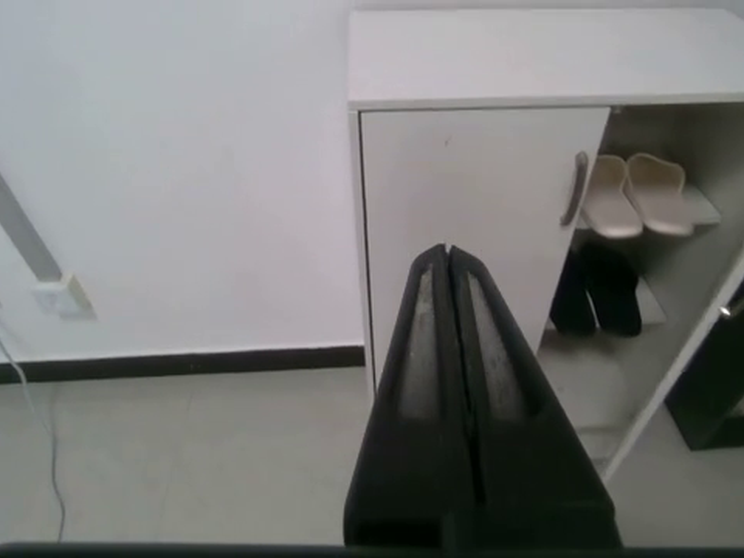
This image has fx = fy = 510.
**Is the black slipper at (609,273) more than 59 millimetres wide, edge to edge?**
Yep

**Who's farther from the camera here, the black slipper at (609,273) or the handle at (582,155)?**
The black slipper

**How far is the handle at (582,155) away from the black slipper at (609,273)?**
493 millimetres

